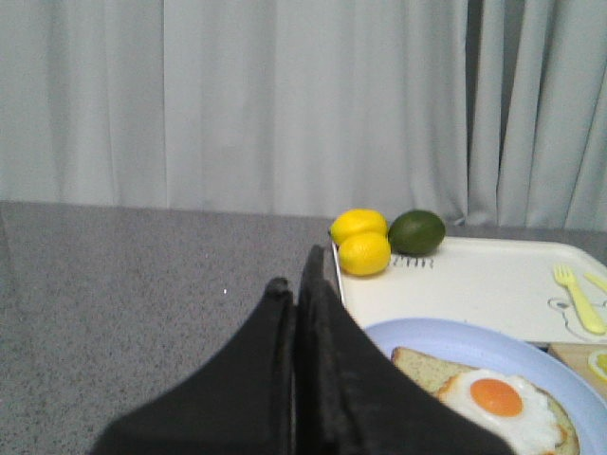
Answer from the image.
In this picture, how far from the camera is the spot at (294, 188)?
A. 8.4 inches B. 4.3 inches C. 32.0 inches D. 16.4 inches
C
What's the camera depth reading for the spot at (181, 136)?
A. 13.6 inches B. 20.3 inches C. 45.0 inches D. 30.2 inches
D
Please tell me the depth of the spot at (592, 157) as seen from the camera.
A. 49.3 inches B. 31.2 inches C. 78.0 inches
B
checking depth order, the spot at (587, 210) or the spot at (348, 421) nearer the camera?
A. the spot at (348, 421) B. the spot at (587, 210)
A
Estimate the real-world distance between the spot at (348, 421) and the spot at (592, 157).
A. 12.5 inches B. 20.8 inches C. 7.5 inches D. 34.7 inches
D
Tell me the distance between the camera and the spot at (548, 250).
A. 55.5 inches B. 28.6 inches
B
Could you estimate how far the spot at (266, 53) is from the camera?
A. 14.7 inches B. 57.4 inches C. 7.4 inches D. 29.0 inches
D
